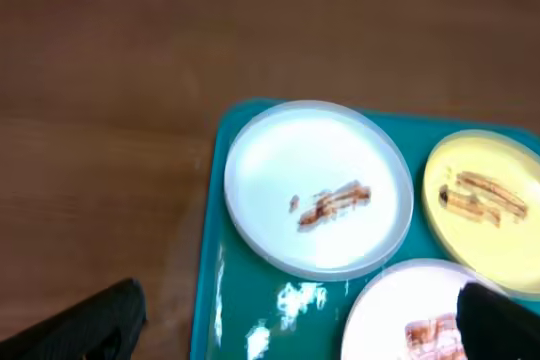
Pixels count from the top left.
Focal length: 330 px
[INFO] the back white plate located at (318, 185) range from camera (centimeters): 33
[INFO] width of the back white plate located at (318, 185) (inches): 7
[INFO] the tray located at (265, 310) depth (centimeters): 27
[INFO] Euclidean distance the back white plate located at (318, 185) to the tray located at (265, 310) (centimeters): 13
